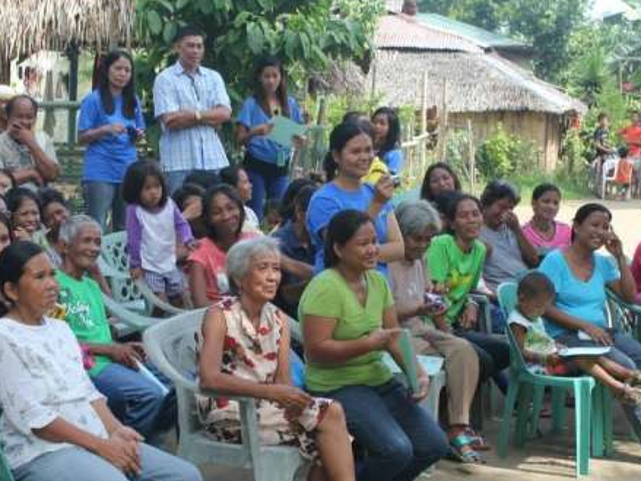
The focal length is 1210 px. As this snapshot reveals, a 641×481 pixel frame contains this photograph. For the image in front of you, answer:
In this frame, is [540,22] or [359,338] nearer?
[359,338]

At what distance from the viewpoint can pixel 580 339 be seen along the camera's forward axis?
21.3ft

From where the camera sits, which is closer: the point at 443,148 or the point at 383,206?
the point at 383,206

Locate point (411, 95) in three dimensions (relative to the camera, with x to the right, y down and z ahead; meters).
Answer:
(2.43, -3.89, 32.65)

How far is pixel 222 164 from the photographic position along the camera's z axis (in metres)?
8.38

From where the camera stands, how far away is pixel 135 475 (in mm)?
4130

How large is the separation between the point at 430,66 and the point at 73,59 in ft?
68.1

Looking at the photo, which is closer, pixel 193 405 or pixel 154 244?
pixel 193 405

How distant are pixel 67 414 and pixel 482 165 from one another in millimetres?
24011

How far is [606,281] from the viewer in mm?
7024

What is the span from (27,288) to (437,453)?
1929 mm

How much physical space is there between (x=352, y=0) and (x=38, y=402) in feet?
65.8

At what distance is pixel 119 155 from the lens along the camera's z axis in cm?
807

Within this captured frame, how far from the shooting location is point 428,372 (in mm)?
5769

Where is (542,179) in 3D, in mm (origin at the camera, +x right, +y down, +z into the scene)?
(5140, -1420, 28157)

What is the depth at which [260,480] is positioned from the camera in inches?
178

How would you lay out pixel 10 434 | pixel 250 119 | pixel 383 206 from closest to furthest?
1. pixel 10 434
2. pixel 383 206
3. pixel 250 119

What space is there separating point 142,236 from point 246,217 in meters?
0.60

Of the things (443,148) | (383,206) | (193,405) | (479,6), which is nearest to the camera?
(193,405)

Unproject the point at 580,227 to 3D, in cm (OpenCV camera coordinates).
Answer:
(143, -7, 667)

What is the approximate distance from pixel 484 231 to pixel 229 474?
2.56 m

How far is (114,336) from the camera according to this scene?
6.15 m

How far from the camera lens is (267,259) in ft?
15.6
